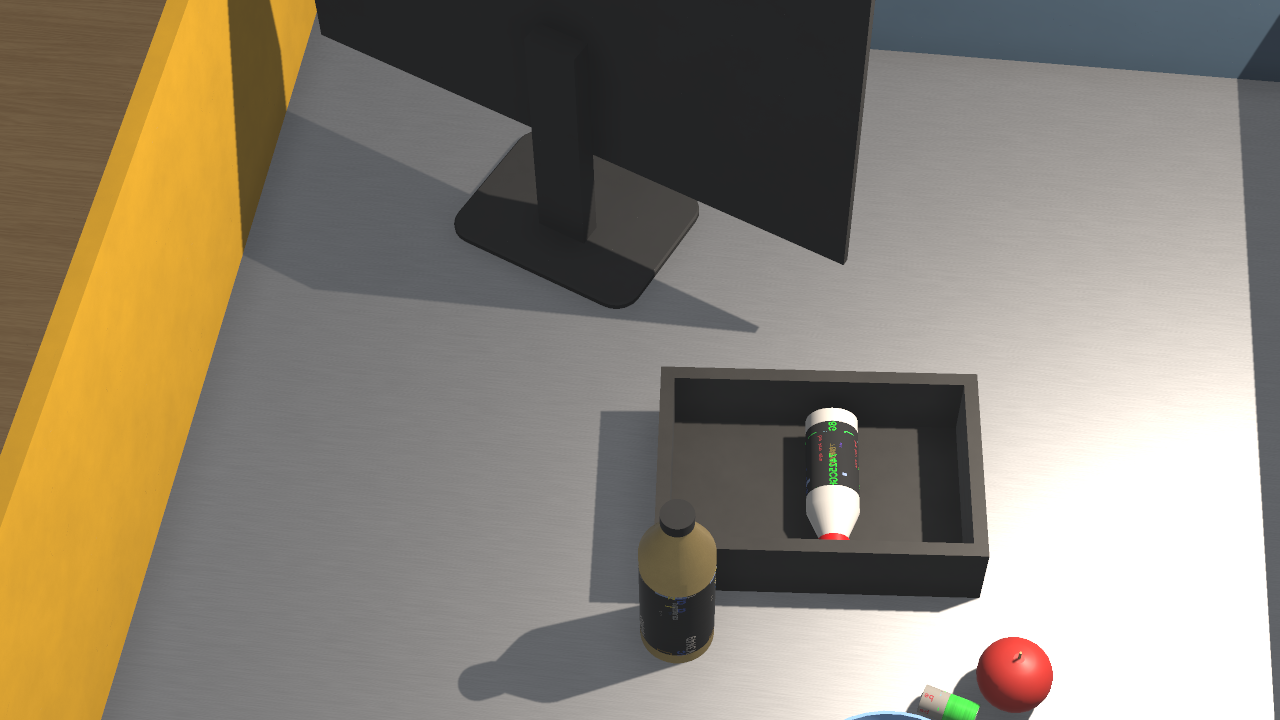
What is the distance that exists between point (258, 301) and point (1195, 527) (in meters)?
0.955

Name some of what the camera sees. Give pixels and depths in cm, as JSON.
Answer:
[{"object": "battery", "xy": [946, 705], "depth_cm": 182.8}, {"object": "bottle", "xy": [832, 473], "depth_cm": 193.9}]

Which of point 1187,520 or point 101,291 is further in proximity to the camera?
point 1187,520

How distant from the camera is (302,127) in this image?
89.53 inches

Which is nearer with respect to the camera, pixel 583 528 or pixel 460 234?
pixel 583 528

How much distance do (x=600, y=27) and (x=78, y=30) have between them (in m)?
1.584

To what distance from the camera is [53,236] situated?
301.1 cm

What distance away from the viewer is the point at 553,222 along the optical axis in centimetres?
216.1

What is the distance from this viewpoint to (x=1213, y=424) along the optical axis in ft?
6.657

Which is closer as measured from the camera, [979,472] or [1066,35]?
[979,472]

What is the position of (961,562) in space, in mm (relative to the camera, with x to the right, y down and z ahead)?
(288, 182, 1869)

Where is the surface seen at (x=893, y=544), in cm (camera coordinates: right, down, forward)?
(22.7, 16.5, 186.7)

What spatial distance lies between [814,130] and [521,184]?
0.439 m

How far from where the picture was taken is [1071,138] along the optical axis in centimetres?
225.0

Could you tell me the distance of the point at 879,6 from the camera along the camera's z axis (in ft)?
7.475

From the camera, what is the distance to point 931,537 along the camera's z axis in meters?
1.955

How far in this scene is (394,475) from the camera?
2.007 m

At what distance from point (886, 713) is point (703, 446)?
1.147 feet
